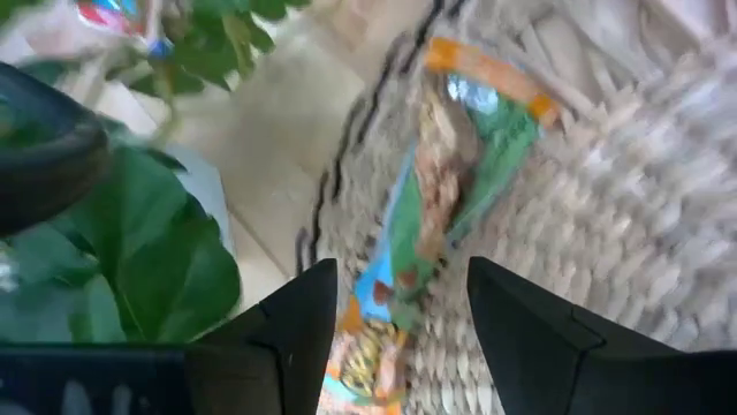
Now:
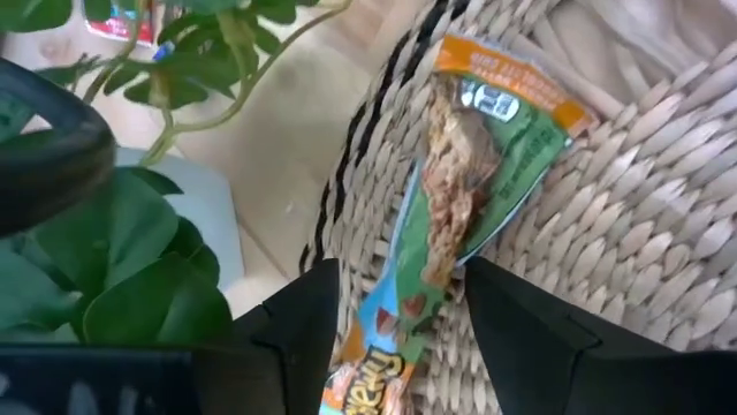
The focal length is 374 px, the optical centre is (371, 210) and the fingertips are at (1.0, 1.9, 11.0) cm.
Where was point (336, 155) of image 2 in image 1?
[335, 142]
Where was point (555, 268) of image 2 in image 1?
[532, 246]
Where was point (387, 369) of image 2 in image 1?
[382, 336]
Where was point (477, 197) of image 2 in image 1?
[462, 179]
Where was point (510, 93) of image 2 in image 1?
[490, 88]
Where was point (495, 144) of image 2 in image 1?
[478, 132]
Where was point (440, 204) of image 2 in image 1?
[429, 184]
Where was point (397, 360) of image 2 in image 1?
[392, 328]
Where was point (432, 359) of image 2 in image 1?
[420, 332]
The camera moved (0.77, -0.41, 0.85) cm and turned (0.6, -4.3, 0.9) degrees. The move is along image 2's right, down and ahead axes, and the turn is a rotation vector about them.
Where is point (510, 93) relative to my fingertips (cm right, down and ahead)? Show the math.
Same point in image 1: (490, 88)
Lens distortion: small, but the point shifts too little to triangulate reliably
Depth by eye ≈ 10.0 cm
Right of the camera = (x − centre x) × depth / focal length = (510 − 371) × 10.0 / 374 = 3.7 cm
Down from the camera = (y − centre y) × depth / focal length = (93 − 210) × 10.0 / 374 = -3.1 cm
Offset = (right, down, depth) − fingertips = (3.7, -3.1, 10.0) − (1.0, 1.9, 11.0) = (2.7, -5.0, -1.0) cm
Between the fingers? no
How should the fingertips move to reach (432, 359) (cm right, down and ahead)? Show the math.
Same point in image 1: (420, 332)
Lens distortion: small
With the camera's turn undone = (420, 332) rotated by (-0.6, 4.3, -0.9) degrees = (451, 337)
Shift in y = 337 − 359 = -22 px
Pixels from centre = 337 − 210 = 127 px
Depth = (focal length × move down − pixels from centre × move ahead) / shift = (374 × (-0.41) − 127 × 0.85) / (-22) = (-153.34 − 107.95) / (-22) = -261.29 / (-22) = 11.9 cm
Right of the camera = (x − centre x) × depth / focal length = (432 − 371) × 11.9 / 374 = 1.9 cm
Down from the camera = (y − centre y) × depth / focal length = (359 − 210) × 11.9 / 374 = 4.7 cm
Offset = (right, down, depth) − fingertips = (1.9, 4.7, 11.9) − (1.0, 1.9, 11.0) = (0.9, 2.8, 0.9) cm
Between the fingers? no
